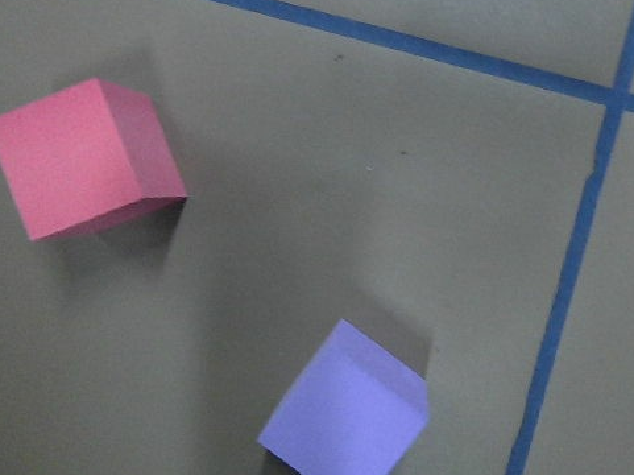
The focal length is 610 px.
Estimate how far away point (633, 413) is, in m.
0.353
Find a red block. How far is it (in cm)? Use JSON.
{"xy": [85, 158], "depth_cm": 29.2}
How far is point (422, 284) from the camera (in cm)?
35.3
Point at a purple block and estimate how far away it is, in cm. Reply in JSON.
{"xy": [347, 432], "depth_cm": 28.9}
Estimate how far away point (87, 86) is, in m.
0.292
